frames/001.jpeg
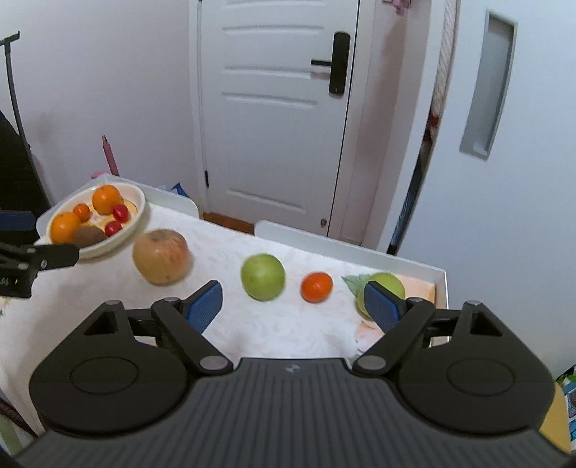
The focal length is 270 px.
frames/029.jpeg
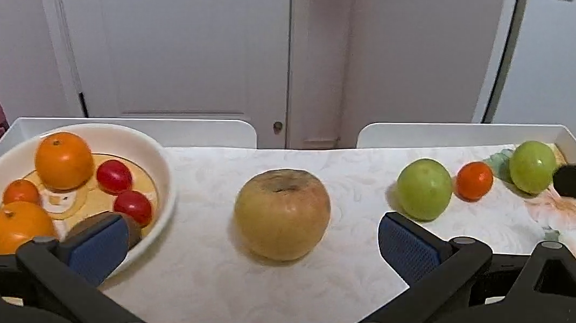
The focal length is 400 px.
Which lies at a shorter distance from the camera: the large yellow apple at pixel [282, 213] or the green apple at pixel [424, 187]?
The large yellow apple.
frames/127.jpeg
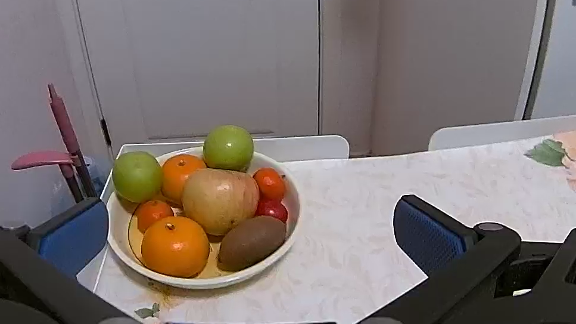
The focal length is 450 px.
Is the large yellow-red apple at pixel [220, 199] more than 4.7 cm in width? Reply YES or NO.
YES.
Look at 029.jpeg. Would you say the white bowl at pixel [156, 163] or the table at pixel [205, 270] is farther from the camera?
The white bowl.
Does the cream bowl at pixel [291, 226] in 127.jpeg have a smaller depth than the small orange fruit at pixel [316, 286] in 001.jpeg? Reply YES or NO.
NO.
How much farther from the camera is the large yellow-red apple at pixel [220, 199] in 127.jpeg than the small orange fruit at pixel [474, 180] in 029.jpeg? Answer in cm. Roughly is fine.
6 cm.
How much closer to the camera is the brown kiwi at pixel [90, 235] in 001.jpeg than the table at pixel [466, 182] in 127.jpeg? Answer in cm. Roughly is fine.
17 cm.
